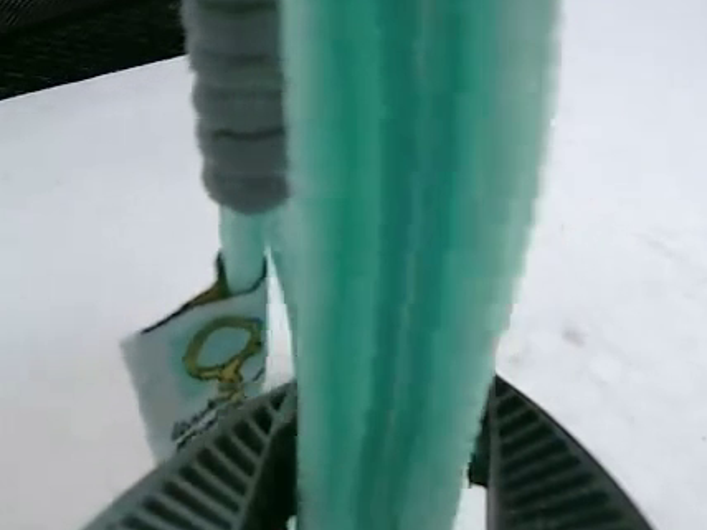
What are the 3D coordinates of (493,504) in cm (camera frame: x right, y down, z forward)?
(1.9, 3.2, 10.0)

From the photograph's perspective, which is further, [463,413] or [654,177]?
[654,177]

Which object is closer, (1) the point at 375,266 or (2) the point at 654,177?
(1) the point at 375,266

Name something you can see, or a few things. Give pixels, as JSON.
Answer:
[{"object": "teal pouch", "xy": [400, 185]}, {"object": "small printed tag", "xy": [204, 369]}]

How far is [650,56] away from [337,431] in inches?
14.55

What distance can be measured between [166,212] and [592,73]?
0.773ft

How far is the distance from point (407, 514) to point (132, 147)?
0.953 ft

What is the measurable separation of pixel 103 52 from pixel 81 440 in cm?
50.0

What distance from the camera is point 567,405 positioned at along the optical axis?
0.834 ft

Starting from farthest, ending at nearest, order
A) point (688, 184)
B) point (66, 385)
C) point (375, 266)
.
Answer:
point (688, 184)
point (66, 385)
point (375, 266)

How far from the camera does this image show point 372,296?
0.098 meters

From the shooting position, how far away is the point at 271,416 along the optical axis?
0.381 ft

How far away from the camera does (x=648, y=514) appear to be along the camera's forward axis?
22.7 centimetres

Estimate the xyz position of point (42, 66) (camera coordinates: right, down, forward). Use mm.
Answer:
(-272, -174, 652)

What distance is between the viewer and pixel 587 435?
9.70 inches

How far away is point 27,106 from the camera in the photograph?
389 millimetres

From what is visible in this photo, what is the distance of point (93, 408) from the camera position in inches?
10.26

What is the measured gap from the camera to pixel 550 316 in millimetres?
283
